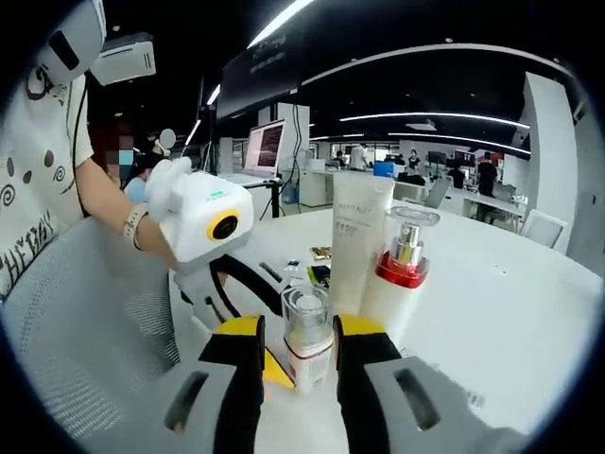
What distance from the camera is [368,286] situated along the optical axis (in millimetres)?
149

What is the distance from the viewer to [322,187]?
153.49 inches

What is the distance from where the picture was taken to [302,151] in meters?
4.120

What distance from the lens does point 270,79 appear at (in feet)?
1.881

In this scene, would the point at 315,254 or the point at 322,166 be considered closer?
the point at 315,254

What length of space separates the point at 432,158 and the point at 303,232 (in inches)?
218.95

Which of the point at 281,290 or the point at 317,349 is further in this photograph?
the point at 281,290

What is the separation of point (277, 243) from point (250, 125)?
209.90 inches

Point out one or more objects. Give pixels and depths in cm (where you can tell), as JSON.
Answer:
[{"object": "red-collared pump bottle", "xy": [402, 270], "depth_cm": 12.4}, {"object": "table", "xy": [510, 312]}, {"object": "tall white tube", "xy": [357, 246], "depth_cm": 15.7}, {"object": "mesh chair", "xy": [95, 322]}]

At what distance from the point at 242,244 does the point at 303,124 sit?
16.416 feet

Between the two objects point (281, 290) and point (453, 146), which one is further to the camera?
point (453, 146)

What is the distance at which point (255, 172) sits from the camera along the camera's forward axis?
856 millimetres

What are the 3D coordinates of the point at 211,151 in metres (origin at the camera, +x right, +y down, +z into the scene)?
(-0.671, -0.576, 1.334)

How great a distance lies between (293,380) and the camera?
135mm

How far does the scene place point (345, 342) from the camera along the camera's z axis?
0.250 feet

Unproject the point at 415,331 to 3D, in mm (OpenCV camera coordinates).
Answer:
(152, 137, 205)

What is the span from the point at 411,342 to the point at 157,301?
1.248 ft

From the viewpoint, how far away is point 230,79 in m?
0.747
